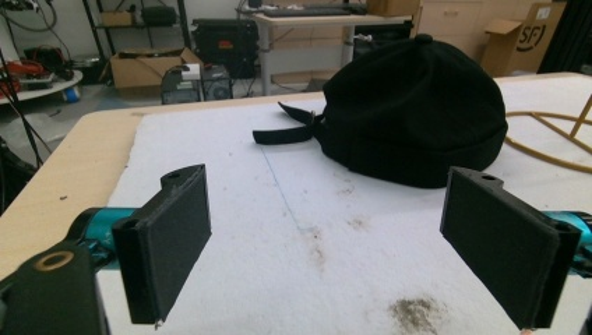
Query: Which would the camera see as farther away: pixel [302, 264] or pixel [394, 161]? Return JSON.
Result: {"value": "pixel [394, 161]"}
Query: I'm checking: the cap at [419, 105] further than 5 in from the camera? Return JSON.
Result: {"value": true}
